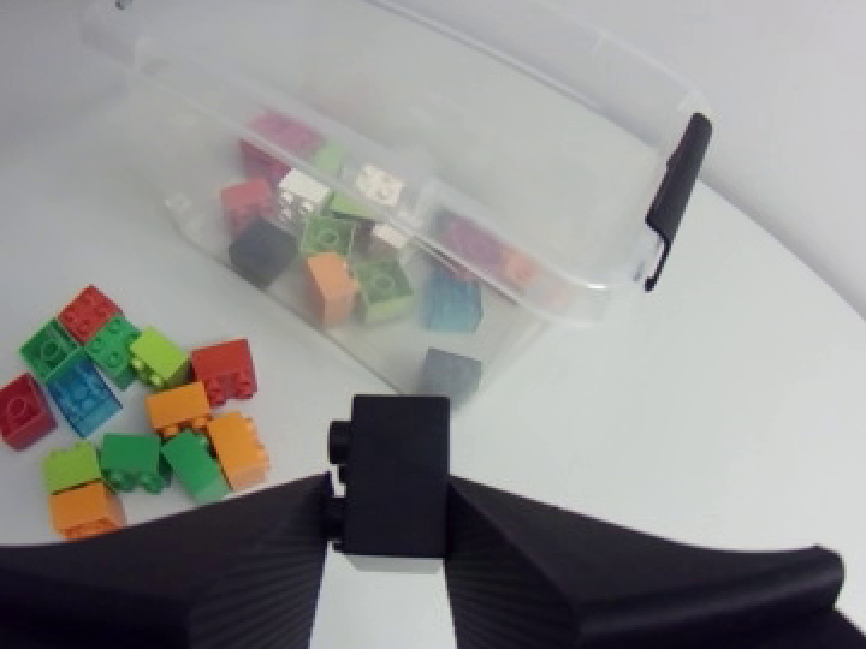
longest extent of the black brick (meters):
0.030
range to the black brick (meters):
0.097
grip width for the black brick (meters):
0.020
